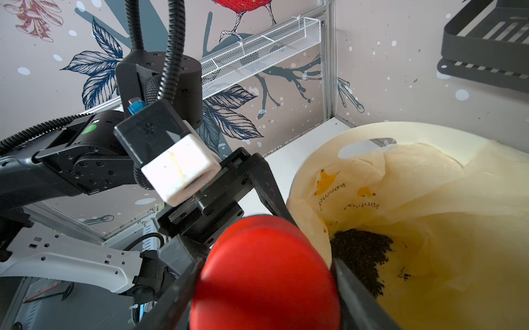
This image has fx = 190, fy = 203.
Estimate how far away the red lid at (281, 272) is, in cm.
8.1
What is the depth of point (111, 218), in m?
0.675
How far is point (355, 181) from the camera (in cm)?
35.1
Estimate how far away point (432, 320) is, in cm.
27.5
